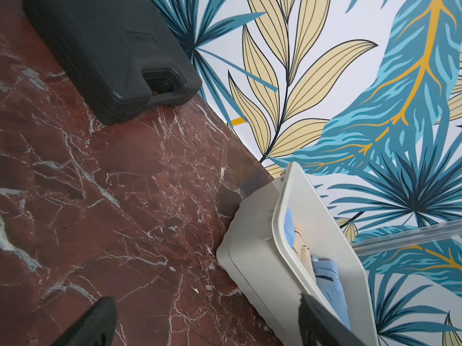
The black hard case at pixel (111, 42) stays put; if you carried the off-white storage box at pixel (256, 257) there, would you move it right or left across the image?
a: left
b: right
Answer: a
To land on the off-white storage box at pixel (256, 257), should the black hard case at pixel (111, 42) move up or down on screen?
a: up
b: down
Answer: b
